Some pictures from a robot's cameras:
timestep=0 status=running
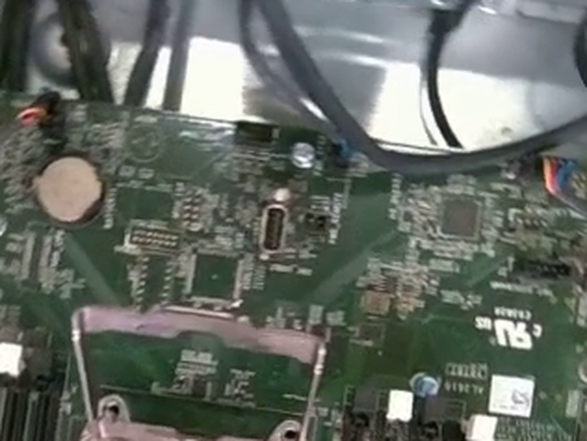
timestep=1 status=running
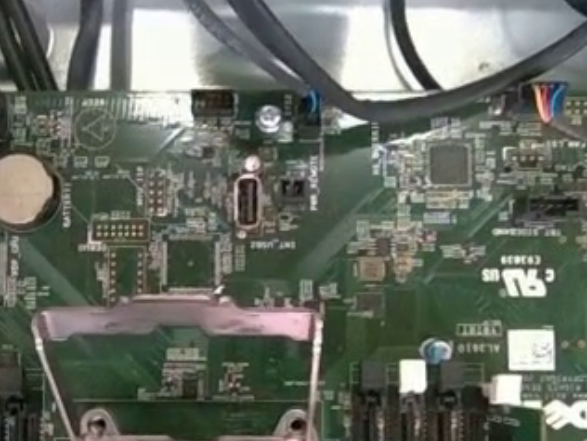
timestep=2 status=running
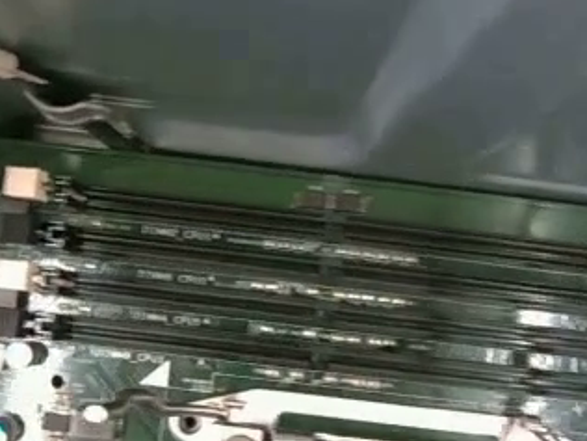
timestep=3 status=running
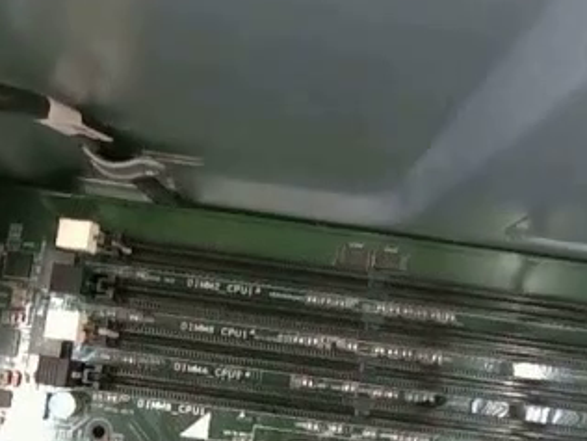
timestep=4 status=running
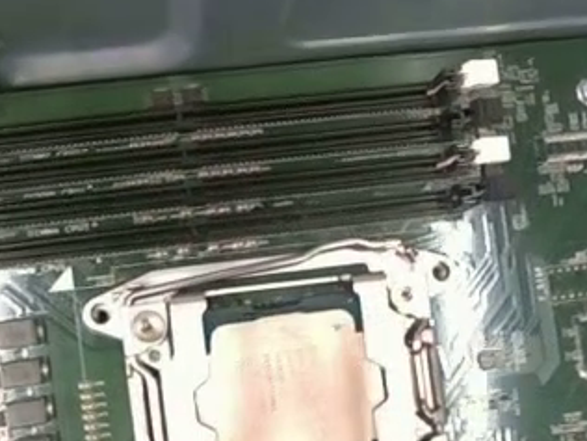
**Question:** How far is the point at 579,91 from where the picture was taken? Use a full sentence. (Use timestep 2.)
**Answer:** Seen from the camera, the point at 579,91 lies at a depth of 120 mm.

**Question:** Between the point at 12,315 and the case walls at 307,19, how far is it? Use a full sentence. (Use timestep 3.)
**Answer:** distance from the case walls at 307,19 to the point at 12,315 is roughly 112 mm

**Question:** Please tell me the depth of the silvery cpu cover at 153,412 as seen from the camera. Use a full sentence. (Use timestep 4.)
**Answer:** The estimated depth of the silvery cpu cover at 153,412 from the camera is 187 mm.

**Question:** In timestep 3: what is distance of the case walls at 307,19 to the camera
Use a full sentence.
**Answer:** The camera sees the case walls at 307,19 at a depth of 98 mm.

